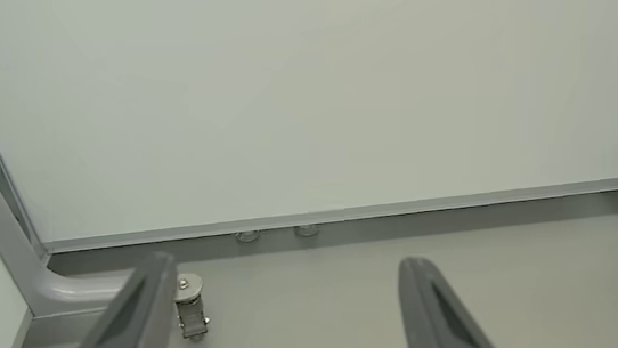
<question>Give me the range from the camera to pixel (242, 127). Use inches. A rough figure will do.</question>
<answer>I'd say 28 inches.</answer>
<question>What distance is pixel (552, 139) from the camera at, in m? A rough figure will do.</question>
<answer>Estimated at 0.77 metres.</answer>
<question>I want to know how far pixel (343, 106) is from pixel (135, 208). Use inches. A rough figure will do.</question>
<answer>I'd say 12 inches.</answer>
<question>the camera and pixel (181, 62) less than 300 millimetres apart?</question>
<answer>no</answer>
